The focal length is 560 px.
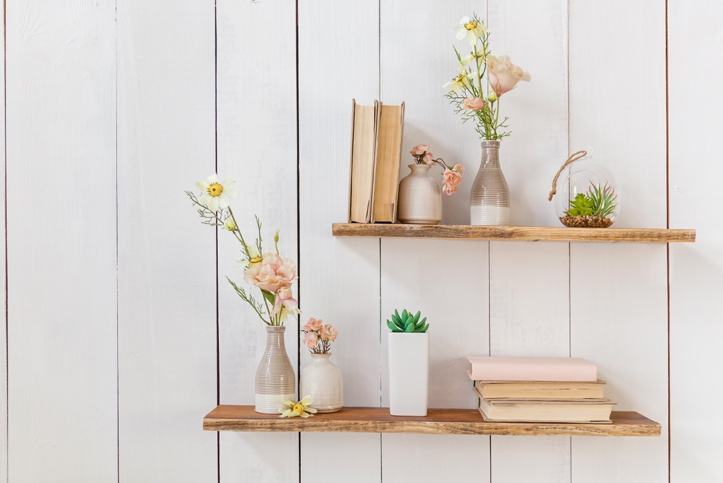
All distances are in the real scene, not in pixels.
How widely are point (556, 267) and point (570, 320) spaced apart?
0.38 ft

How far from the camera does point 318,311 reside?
3.94 feet

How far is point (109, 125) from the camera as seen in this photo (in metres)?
1.22

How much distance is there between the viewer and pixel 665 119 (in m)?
1.21

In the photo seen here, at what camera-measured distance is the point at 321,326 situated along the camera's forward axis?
1.12 m

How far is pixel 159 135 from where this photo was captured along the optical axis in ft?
4.00

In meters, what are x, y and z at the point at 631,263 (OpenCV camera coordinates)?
(0.58, 0.05, 1.20)

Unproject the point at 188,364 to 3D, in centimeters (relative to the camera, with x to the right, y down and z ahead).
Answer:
(-37, 26, 120)

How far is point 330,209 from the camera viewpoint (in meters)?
1.21

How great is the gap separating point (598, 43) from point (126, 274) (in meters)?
1.13

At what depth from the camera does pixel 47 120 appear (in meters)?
1.23

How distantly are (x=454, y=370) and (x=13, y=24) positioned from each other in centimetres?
121

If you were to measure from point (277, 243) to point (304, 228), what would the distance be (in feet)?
0.22

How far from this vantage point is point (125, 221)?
1.22 metres

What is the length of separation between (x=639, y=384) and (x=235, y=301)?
0.87m

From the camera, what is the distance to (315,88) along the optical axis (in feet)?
4.00

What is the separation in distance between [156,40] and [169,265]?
0.49m

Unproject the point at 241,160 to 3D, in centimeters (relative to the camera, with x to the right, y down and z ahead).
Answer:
(-26, -17, 122)
